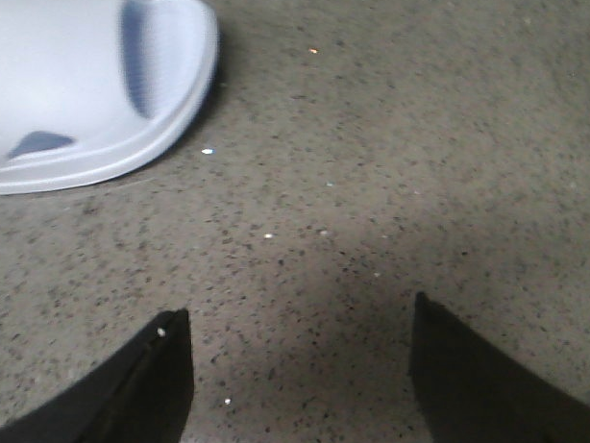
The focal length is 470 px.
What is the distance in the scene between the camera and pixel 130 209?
250 millimetres

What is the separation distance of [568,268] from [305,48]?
18.6cm

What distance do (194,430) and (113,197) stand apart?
4.88 inches

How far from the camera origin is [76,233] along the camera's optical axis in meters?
0.246

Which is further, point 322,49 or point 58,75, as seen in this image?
point 322,49

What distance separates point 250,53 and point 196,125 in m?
0.057

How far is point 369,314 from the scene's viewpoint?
230 millimetres

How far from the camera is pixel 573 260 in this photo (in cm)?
23.7

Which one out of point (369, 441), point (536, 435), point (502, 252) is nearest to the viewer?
point (536, 435)

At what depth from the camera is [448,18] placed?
0.290m

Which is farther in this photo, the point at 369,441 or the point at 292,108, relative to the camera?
the point at 292,108

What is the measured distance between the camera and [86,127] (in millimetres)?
231

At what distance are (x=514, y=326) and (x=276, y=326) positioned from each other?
4.43 inches

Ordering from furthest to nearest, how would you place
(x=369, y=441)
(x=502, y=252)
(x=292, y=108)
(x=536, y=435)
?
(x=292, y=108) > (x=502, y=252) > (x=369, y=441) > (x=536, y=435)

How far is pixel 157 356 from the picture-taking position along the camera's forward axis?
0.092 metres

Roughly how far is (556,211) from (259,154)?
15.7cm

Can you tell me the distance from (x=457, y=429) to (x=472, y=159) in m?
0.193

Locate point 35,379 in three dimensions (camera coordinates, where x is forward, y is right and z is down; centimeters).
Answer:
(22.2, -12.1, 7.3)

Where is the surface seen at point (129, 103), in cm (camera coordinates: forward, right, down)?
(23.5, -8.2, -5.9)

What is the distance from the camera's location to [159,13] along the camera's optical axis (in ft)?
0.865

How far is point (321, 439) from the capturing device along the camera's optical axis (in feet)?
0.696

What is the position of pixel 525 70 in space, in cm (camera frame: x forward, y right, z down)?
(27.6, 13.3, -8.7)

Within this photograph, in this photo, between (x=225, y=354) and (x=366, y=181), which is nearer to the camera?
(x=225, y=354)
